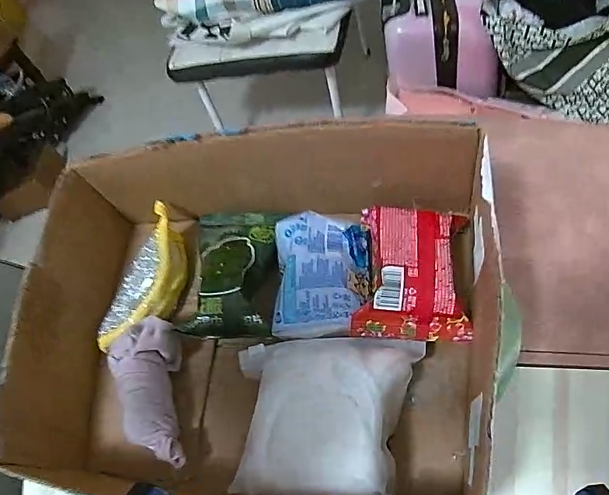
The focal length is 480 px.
Give me the depth of the yellow-rimmed silver pouch seen at x=144, y=282. (Unit: mm)

389

I'm trying to figure out if the white pillow pack seen at x=322, y=418 or the open cardboard box seen at x=46, y=321 is closer to the camera. Which?

white pillow pack

Looking at this photo, what's the depth of the lilac cloth seen at x=147, y=391 in mm?

340

How far away from the viewer does the red pack seen at x=415, y=274 sit in mm?

320

Which is the closer of the two, point x=375, y=40 or point x=401, y=305?

point x=401, y=305

Estimate how far from the lens the green pack seen at x=229, y=282 is. (Unit: mm)

357

